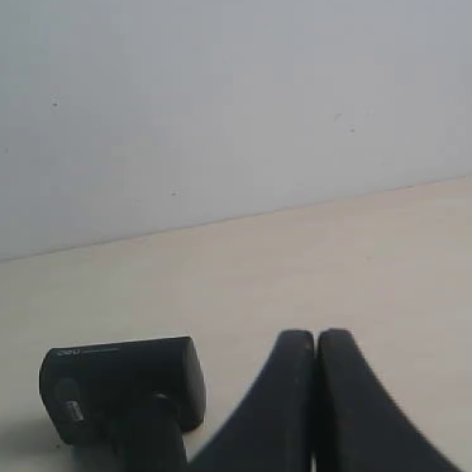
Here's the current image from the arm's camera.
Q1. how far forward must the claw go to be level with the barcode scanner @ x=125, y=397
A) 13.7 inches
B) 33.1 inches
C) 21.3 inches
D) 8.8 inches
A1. D

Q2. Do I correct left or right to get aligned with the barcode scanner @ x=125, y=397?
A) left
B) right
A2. A

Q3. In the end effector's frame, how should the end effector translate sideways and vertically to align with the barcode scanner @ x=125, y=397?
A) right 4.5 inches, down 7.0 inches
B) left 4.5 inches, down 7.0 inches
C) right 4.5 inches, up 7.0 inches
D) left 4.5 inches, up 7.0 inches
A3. B

